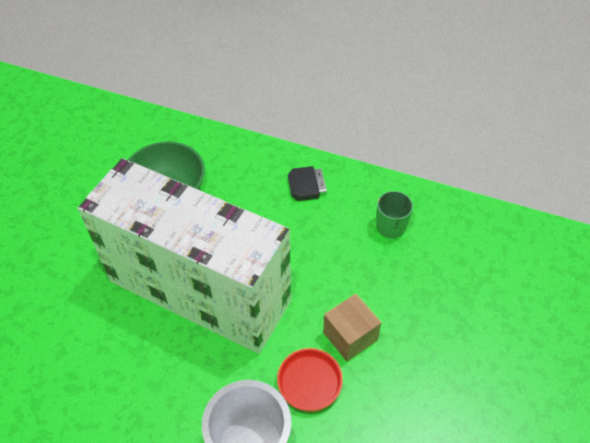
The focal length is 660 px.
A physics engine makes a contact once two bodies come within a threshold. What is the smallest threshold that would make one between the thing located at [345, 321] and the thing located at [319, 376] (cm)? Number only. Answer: 1.0
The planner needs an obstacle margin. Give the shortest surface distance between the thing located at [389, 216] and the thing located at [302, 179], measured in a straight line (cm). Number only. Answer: 5.9
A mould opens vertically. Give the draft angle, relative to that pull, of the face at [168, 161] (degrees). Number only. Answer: 42
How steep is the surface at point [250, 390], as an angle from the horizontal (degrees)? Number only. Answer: 87
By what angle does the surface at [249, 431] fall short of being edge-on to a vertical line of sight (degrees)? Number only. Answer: 90
